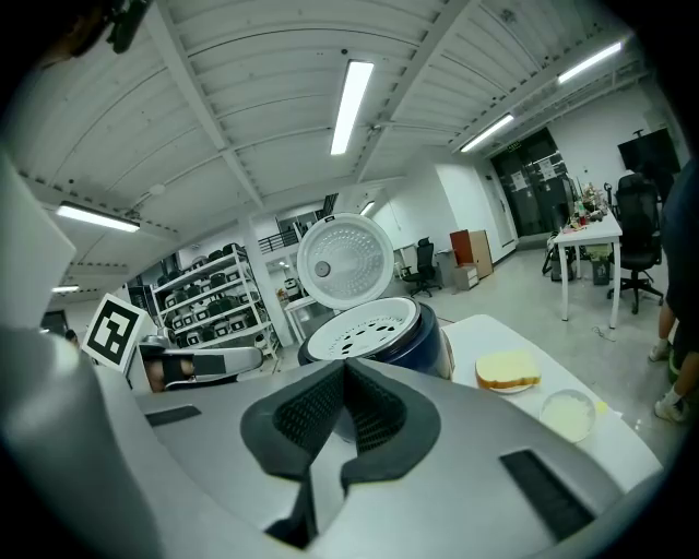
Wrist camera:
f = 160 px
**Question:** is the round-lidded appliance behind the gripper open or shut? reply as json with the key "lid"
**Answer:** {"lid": "open"}

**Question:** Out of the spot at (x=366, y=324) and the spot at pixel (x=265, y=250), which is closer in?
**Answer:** the spot at (x=366, y=324)

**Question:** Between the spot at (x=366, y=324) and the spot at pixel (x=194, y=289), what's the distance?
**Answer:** 11.3 feet

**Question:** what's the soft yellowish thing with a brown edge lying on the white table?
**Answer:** it's a slice of bread.

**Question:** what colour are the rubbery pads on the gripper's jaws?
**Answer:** dark grey or black

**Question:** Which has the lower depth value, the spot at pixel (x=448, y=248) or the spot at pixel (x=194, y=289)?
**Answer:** the spot at pixel (x=194, y=289)

